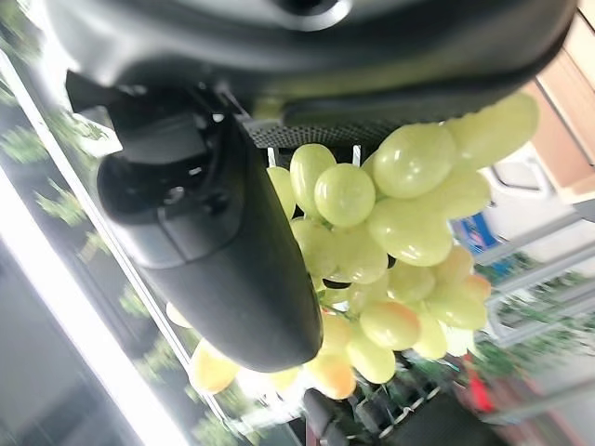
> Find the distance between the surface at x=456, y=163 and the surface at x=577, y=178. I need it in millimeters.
533 mm.
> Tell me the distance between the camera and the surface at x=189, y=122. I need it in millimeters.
55 mm.
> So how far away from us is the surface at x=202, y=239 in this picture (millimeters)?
59 mm.
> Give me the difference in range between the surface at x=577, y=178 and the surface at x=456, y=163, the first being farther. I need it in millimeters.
349 mm.
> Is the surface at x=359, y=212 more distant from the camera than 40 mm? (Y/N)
Y.
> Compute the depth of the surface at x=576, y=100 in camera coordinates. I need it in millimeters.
419 mm.
